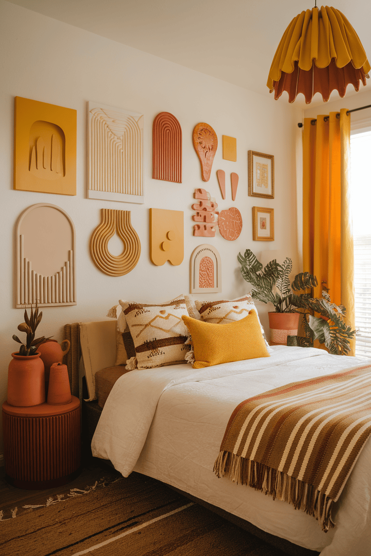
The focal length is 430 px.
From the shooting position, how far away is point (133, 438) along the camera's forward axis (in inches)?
81.7

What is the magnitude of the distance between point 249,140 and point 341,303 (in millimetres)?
1708

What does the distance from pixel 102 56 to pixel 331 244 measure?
2485 mm

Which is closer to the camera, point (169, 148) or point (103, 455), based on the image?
point (103, 455)

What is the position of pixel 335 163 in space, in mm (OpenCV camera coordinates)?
(1396, -1071, 3965)

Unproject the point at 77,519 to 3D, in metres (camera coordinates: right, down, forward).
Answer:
(-0.50, 1.12, 1.96)

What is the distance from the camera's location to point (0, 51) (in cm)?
251

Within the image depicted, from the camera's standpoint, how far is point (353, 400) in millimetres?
1771

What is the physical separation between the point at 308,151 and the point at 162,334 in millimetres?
2610

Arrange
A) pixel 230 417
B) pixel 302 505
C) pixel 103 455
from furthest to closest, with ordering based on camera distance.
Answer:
pixel 103 455 > pixel 230 417 > pixel 302 505

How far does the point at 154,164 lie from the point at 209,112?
80 cm

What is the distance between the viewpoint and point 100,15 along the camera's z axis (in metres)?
2.69

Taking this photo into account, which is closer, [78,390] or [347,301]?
[78,390]

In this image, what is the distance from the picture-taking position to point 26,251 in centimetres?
262

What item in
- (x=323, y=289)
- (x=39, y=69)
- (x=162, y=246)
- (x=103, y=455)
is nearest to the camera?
(x=103, y=455)

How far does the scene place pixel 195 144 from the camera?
3.47 meters

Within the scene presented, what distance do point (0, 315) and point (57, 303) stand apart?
35 cm

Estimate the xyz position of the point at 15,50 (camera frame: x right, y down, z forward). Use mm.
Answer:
(-1025, -1378, 2568)

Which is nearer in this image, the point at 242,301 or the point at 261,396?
the point at 261,396

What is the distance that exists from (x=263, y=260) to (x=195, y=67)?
1.74 m

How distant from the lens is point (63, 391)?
2371 mm

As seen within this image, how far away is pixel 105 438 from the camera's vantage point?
88.4 inches

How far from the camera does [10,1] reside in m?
2.54
